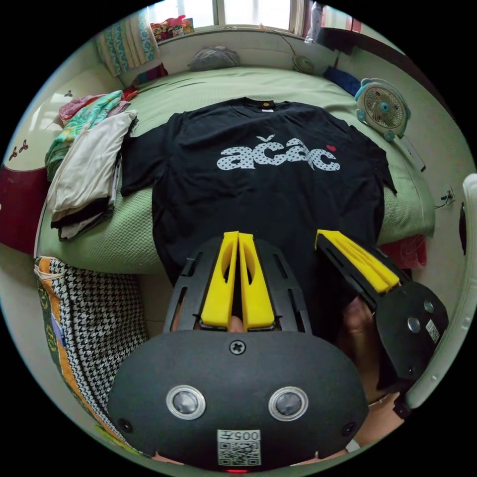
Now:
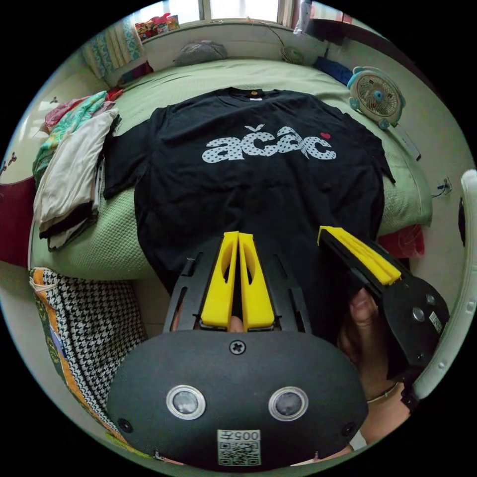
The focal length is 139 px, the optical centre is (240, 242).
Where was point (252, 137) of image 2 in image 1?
[263, 147]
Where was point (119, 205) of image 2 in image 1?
[136, 202]
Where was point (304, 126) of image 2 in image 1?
[312, 139]
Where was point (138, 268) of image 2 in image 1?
[150, 262]
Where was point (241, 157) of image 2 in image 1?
[252, 167]
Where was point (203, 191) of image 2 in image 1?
[217, 195]
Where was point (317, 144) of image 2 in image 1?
[322, 156]
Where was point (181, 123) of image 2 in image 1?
[197, 130]
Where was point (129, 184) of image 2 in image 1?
[147, 184]
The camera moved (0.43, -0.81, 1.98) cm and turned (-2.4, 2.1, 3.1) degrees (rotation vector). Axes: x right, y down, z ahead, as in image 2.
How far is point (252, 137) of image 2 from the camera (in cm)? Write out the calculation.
Match in image 1: (263, 147)
Lens distortion: too large to triangulate
Estimated depth ~ 21.7 cm
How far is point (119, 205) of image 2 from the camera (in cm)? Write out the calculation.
Match in image 1: (136, 202)
Lens distortion: too large to triangulate
Estimated depth ~ 19.6 cm
